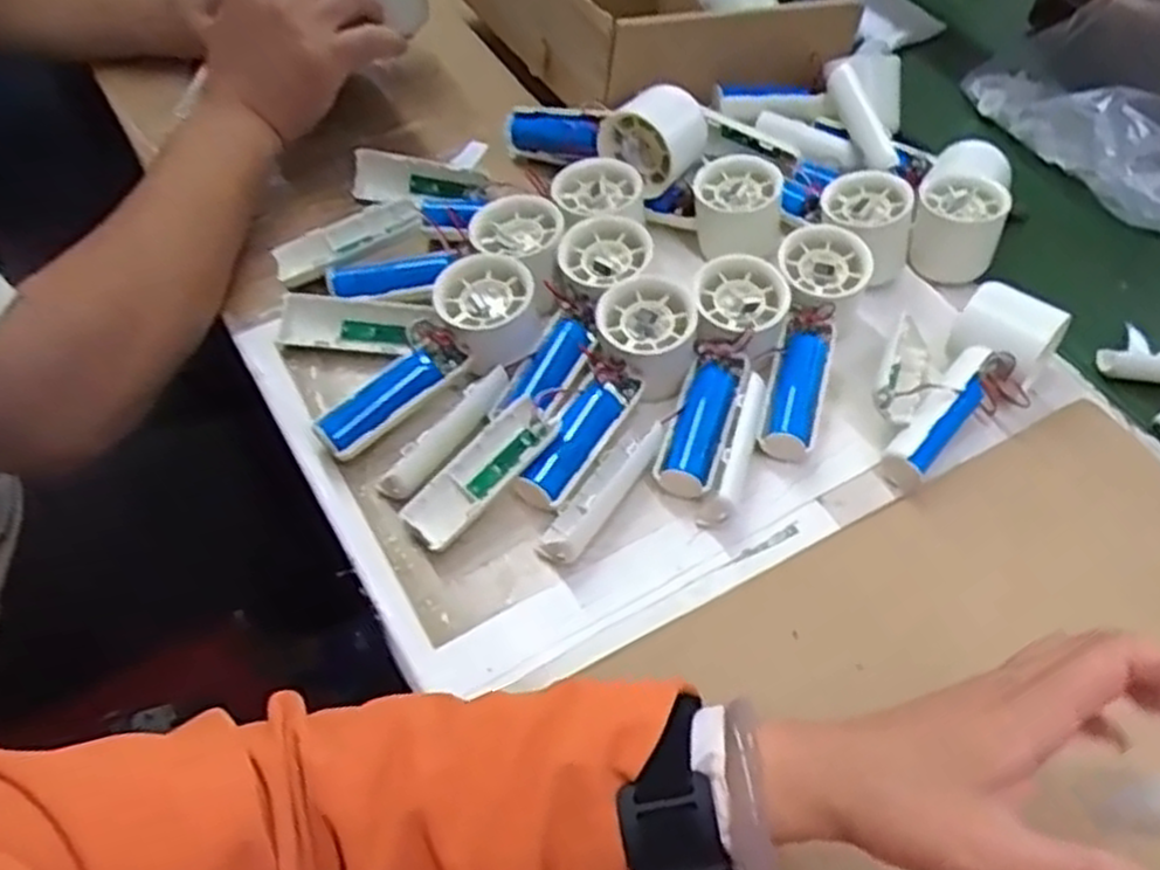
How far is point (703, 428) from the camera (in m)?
0.508
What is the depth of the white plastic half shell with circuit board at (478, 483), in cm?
49.1
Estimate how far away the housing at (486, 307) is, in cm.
53.2
